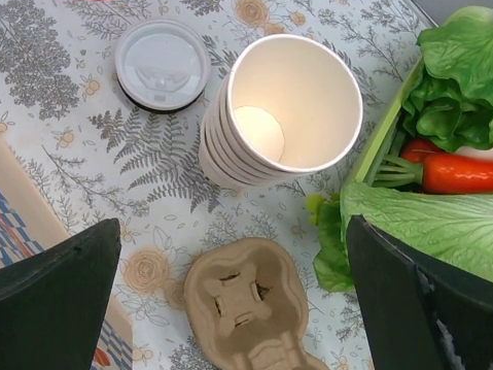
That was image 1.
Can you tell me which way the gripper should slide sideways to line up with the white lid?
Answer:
left
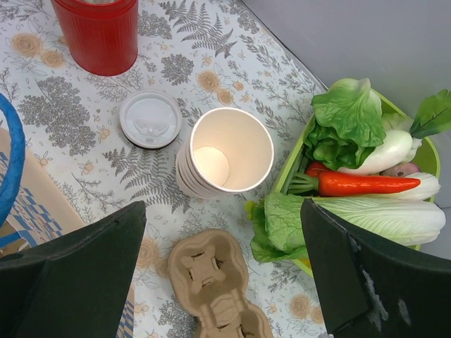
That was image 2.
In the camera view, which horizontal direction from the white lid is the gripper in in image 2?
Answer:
right
